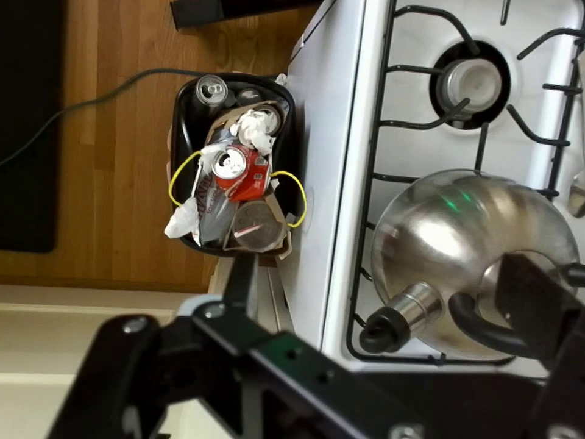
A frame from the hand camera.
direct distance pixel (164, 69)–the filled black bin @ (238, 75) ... 50 cm
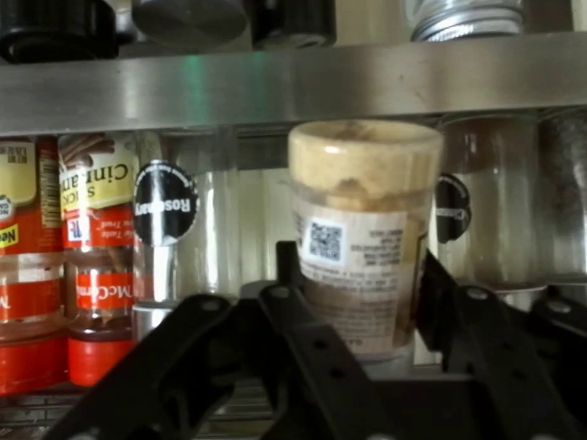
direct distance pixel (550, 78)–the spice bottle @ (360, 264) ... 9 cm
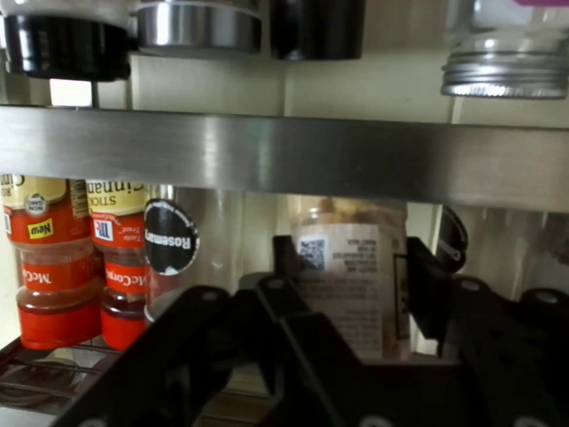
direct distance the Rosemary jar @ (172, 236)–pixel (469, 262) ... 13 cm
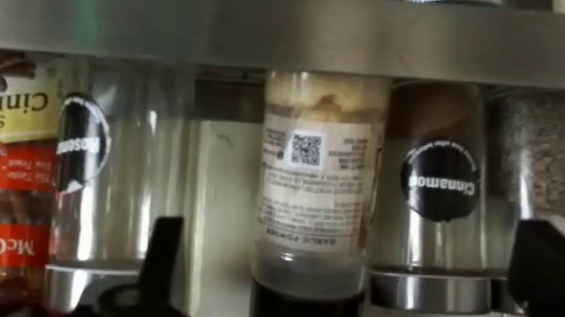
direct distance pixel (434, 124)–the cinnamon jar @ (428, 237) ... 4 cm
